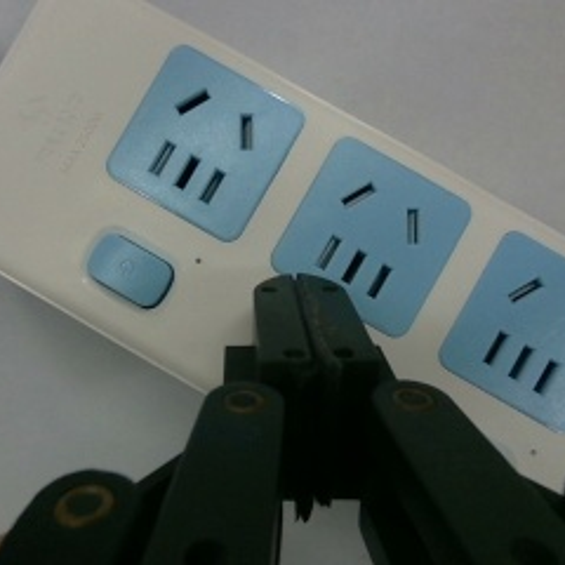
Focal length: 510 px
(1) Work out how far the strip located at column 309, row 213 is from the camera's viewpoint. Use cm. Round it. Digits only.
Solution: 12
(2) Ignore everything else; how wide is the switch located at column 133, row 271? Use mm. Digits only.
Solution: 12
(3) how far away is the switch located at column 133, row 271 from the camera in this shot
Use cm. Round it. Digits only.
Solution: 11
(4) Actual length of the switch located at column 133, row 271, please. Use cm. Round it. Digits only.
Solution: 2
